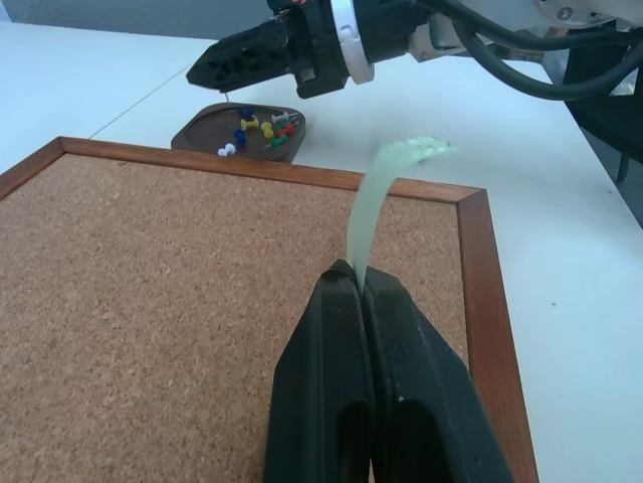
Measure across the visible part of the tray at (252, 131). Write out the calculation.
Physical span ≈ 9.1 cm
Endpoints: (186, 125), (304, 136)
Span in pixels = √((304 − 186)² + (136 − 125)²) = 119 px
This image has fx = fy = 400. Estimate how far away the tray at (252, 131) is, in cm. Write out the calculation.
Distance = focal length × physical span ÷ span in pixels = 400 × 9.1 ÷ 119 = 30.6 cm
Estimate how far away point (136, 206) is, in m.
0.22
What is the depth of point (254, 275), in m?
0.18
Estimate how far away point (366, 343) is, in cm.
6.7
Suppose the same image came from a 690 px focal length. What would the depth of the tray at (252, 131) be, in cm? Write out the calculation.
Distance = focal length × physical span ÷ span in pixels = 690 × 9.1 ÷ 119 = 52.8 cm
